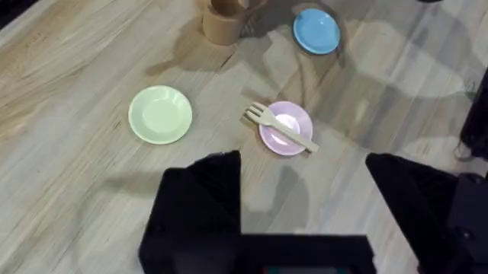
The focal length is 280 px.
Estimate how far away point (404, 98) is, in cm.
46.0
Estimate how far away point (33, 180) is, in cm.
32.2
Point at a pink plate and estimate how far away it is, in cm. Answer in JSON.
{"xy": [290, 114], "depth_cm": 40.0}
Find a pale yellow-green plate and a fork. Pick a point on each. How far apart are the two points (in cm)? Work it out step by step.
Pale yellow-green plate: at (160, 109), depth ≈ 36.6 cm
Fork: at (260, 114), depth ≈ 38.0 cm
Offset across the image ≈ 13.3 cm
Depth offset = 38.0 - 36.6 = 1.4 cm
Distance = √(offset across the image² + depth offset²) = √(13.3² + 1.4²) = 13.4 cm
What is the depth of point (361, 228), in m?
0.392
